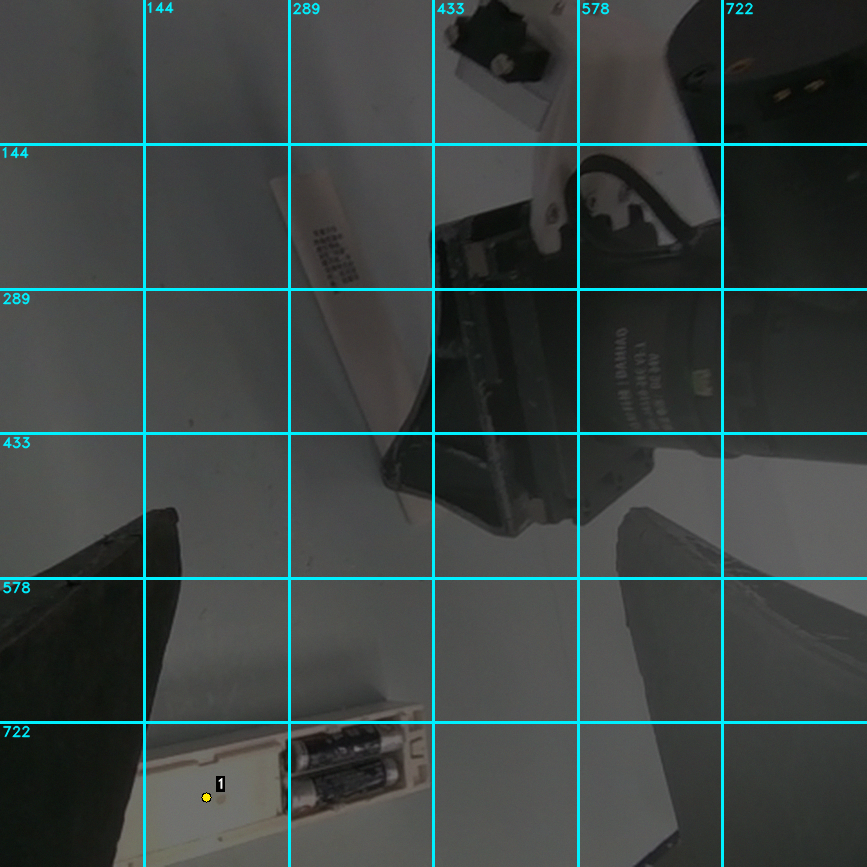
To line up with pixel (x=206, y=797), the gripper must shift left.
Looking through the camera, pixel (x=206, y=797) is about 22.5cm away.
